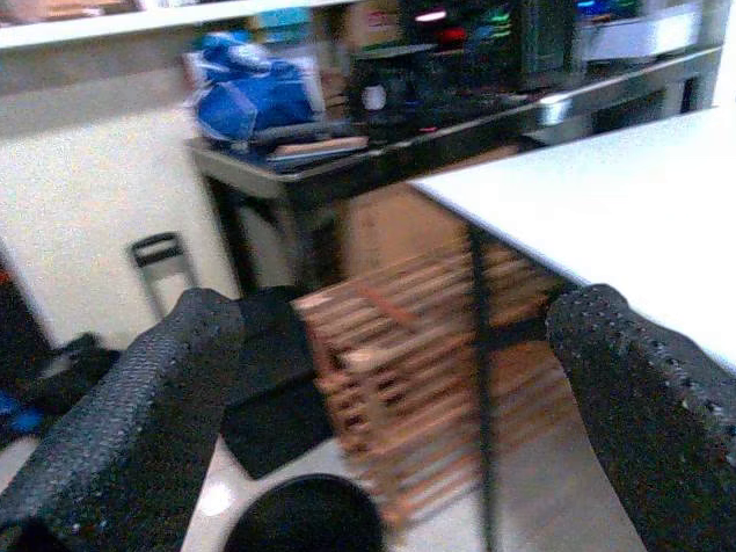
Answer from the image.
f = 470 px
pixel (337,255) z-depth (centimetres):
88.1
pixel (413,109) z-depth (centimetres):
101.1
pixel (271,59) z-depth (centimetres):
110.5
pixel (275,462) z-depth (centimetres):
102.2
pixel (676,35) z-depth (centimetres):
112.4
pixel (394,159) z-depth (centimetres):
84.6
